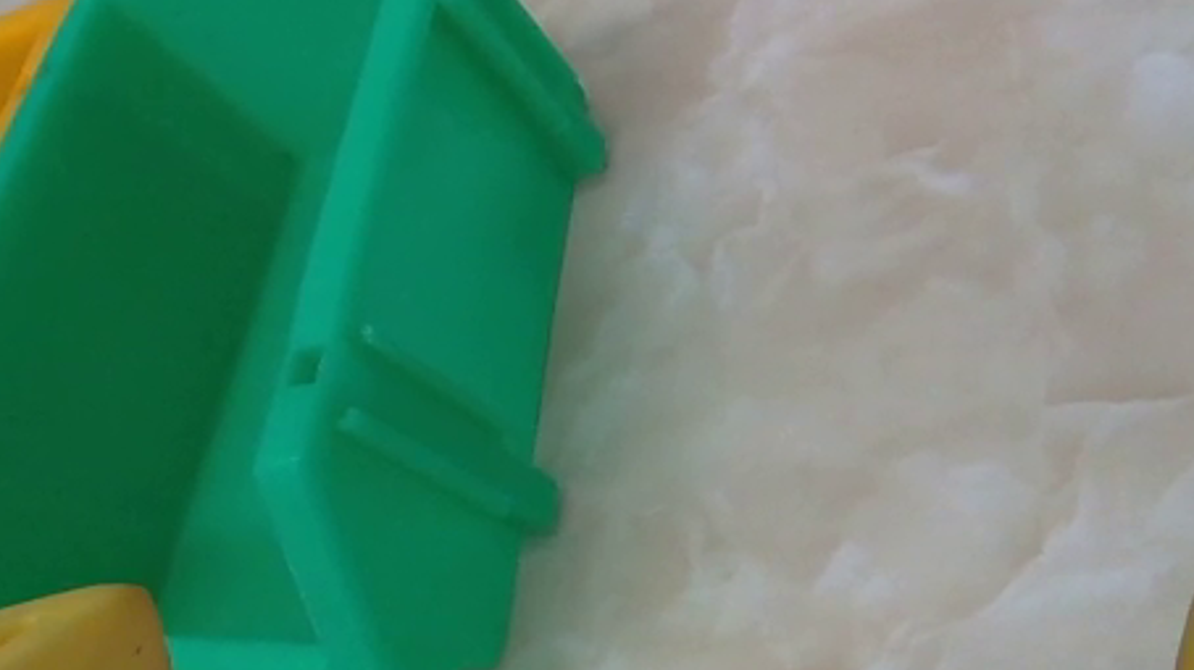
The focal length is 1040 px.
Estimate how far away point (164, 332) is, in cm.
26.2
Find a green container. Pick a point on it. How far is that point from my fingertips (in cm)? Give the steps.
Where the fingertips would meet: pixel (675, 638), depth: about 9.3 cm
Green container: pixel (222, 356), depth: about 27.8 cm
Ahead = object depth - fingertip depth = 27.8 - 9.3 = 18.5 cm
Right of the fingertips: about -12.1 cm
Down from the fingertips: about -0.6 cm
Total distance = sqrt(ahead^2 + right^2 + down^2) = sqrt(18.5^2 + (-12.1)^2 + (-0.6)^2) = 22.1 cm
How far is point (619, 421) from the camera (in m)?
0.226
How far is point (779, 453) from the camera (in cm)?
20.6
